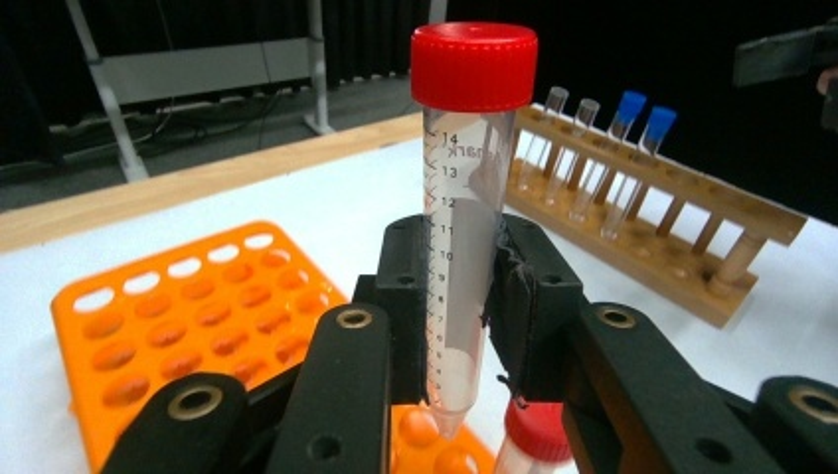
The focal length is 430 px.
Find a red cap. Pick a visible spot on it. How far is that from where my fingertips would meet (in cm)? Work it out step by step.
Where the fingertips would meet: at (455, 266), depth ≈ 11.4 cm
Red cap: at (473, 58), depth ≈ 6.0 cm
Forward = object depth − fingertip depth = 6.0 − 11.4 = -5.4 cm
Right of the fingertips ≈ -0.2 cm
Down from the fingertips ≈ -3.3 cm
Distance = √(forward² + right² + down²) = √((-5.4)² + (-0.2)² + (-3.3)²) = 6.3 cm
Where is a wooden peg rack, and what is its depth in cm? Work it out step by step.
Pixel: (702, 281)
Edges: (619, 267), (665, 158)
Apparent size = √((665 − 619)² + (267 − 158)²) = 118 px
True size ≈ 9.1 cm
Distance from the camera = focal length × true size ÷ apparent size = 430 × 9.1 ÷ 118 = 33.2 cm
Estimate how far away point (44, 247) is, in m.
0.317
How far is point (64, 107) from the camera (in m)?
1.704
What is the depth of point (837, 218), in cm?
70.1
